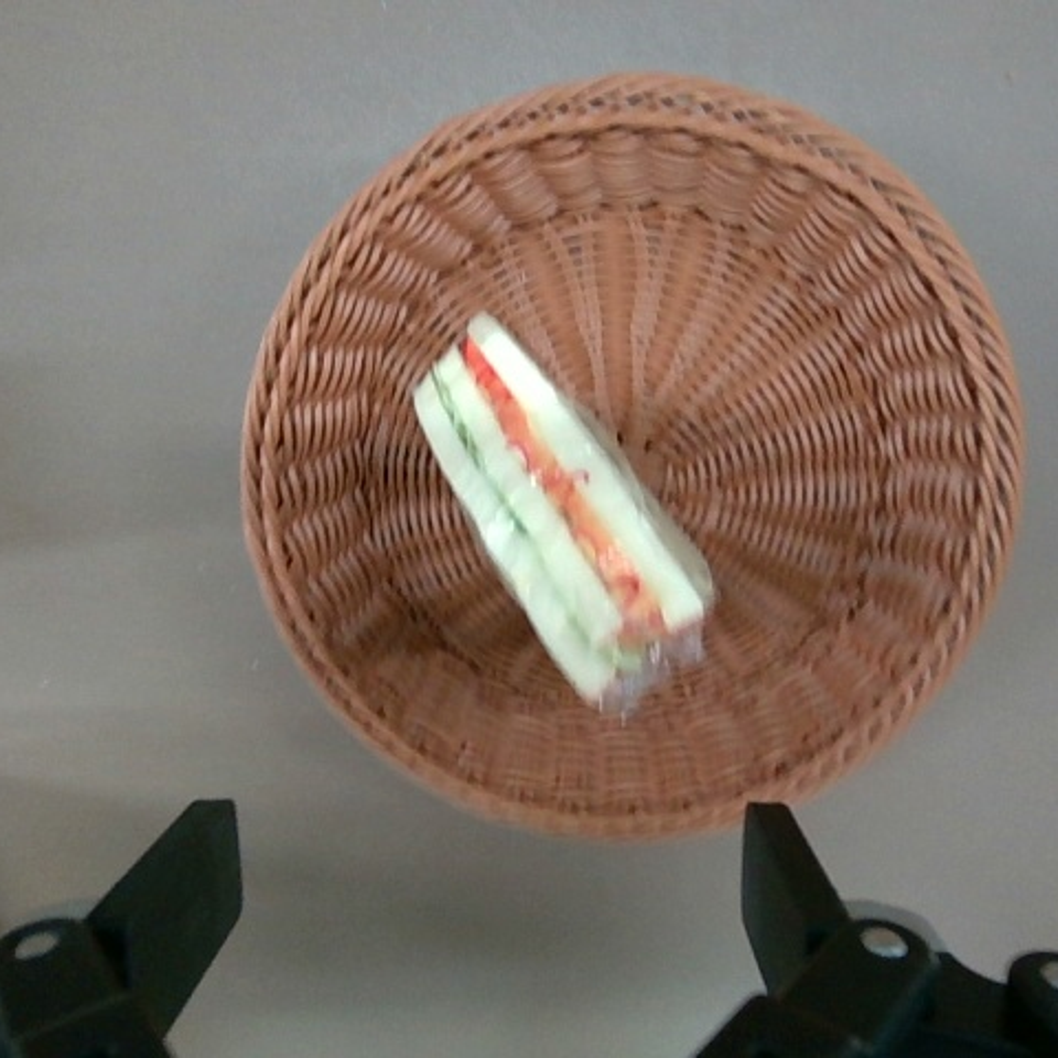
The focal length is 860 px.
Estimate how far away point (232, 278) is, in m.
0.355
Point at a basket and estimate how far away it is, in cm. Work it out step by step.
Position in the image: (710, 263)
Opposite edges: (243, 456), (1021, 456)
Size in pixels = 1021 − 243 = 778 px
True size ≈ 28.8 cm
Distance from the camera = focal length × true size ÷ size in pixels = 860 × 28.8 ÷ 778 = 31.8 cm
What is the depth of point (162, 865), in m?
0.123
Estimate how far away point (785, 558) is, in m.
0.371
